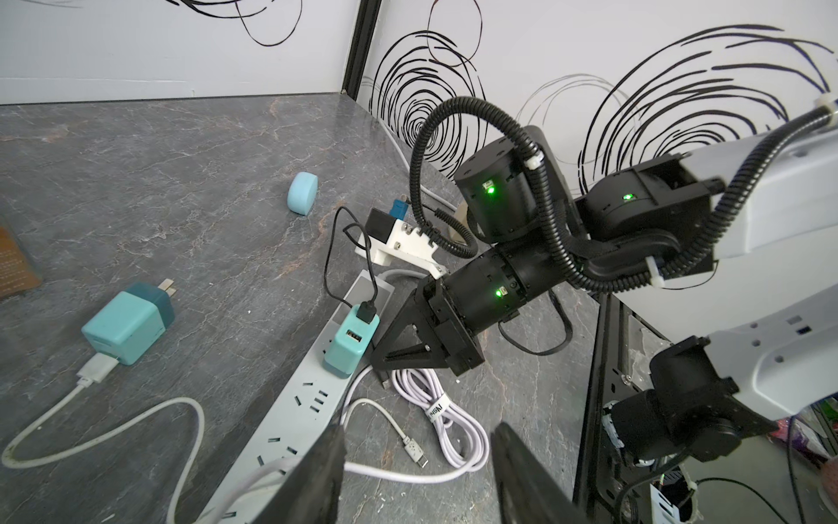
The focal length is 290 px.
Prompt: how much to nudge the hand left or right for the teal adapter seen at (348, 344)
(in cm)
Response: About 5.1 cm to the left, I think.

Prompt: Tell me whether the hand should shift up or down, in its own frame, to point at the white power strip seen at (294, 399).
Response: The gripper should go down.

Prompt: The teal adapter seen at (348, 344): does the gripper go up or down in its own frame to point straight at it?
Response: It's down.

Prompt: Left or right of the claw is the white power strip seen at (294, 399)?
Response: Confirmed: left.

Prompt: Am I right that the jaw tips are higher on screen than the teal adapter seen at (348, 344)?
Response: No.

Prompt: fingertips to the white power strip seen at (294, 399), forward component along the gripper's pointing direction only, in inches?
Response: Roughly 3.8 in ahead of the tips.

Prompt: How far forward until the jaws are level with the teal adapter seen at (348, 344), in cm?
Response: It's 11.1 cm.

